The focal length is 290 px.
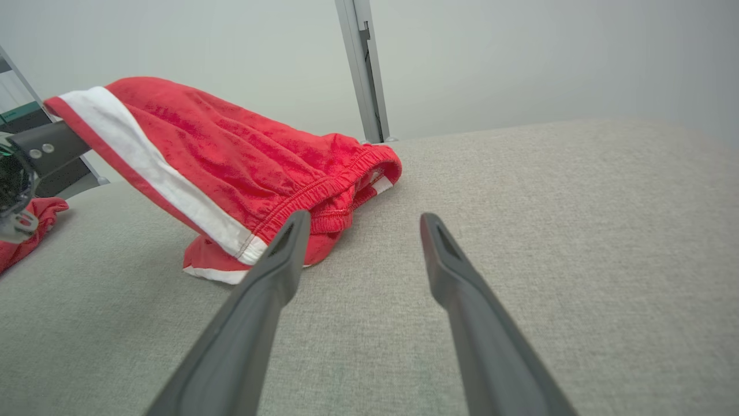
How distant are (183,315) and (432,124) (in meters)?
0.611

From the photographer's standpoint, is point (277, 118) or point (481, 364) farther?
point (277, 118)

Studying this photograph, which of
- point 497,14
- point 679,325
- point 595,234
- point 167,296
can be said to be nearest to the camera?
point 679,325

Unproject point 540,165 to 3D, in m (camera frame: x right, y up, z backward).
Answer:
(0.175, 0.040, -0.286)

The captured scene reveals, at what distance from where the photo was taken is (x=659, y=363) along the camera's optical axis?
0.134m

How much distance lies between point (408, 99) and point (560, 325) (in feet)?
1.900

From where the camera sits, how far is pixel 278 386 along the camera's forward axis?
0.163 metres

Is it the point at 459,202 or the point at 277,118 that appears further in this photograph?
the point at 277,118

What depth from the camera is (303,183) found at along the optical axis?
0.714ft

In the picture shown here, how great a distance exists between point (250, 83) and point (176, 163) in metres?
0.593

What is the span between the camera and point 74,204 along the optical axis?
0.474m

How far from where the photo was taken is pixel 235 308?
68 mm

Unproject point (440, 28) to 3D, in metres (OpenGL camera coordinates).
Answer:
(0.142, 0.350, -0.557)

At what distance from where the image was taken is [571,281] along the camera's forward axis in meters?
0.178

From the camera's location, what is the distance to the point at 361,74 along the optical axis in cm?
63.5

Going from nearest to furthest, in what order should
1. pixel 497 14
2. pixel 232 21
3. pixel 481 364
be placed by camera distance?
pixel 481 364 < pixel 497 14 < pixel 232 21

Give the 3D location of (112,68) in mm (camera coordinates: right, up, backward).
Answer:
(-670, 357, -715)

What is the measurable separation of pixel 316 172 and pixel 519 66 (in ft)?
1.807

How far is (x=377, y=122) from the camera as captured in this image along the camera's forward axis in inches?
27.69

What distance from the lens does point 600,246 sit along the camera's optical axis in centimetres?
19.5

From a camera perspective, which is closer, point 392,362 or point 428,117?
point 392,362

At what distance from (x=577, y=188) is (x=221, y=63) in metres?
0.748

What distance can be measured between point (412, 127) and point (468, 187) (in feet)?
1.457
